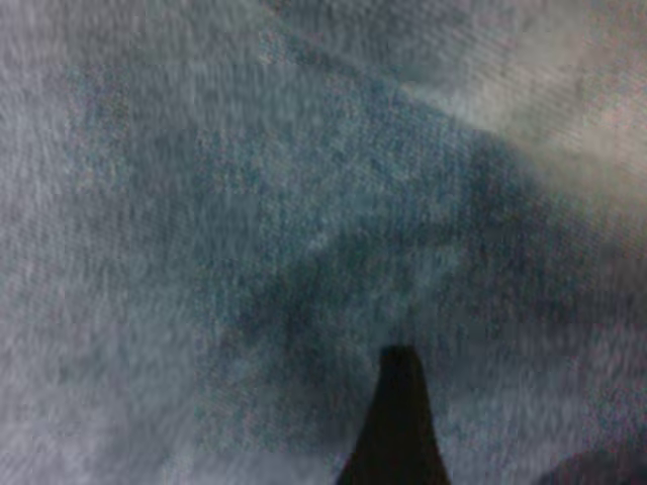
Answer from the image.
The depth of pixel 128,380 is 5 in.
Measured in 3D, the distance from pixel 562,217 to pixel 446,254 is 1 in.
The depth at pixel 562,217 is 5 in.
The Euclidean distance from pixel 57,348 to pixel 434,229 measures 3 in.
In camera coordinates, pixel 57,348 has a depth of 5 in.
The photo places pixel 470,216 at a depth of 5 in.
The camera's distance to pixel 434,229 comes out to 5 in.
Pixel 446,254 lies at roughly 5 in from the camera.
